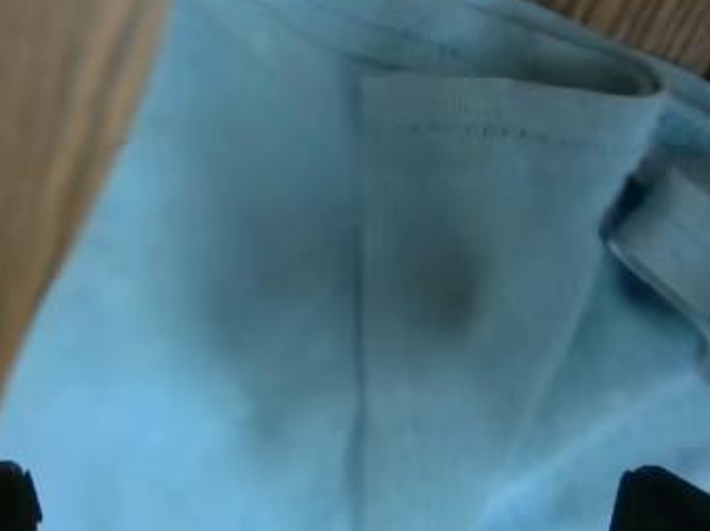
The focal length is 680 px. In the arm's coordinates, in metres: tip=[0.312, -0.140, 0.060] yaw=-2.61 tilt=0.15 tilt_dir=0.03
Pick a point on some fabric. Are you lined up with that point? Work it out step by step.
Fabric: pixel (482, 267)
Where the gripper would land: (357, 328)
Offset right in the image ~ 0.024 m
Offset up in the image ~ 0.016 m
Image right, in the arm's axes = (cos(yaw), sin(yaw)) = (cos(-2.61), sin(-2.61)) = (-0.862, -0.507)
Image up, in the arm's axes = (-sin(yaw), cos(yaw)) = (0.507, -0.862)
Move = offset right * image right + offset up * image up = 0.024 * (-0.862, -0.507) + 0.016 * (0.507, -0.862) = (-0.013, -0.026) m
Target = tip + move = (0.312, -0.140) + (-0.013, -0.026) = (0.299, -0.166) m
Length of the move = sqrt((-0.013)**2 + (-0.026)**2) = 0.029 m
Lined up (within 0.02 m)? 0.029 >= 0.02, so no
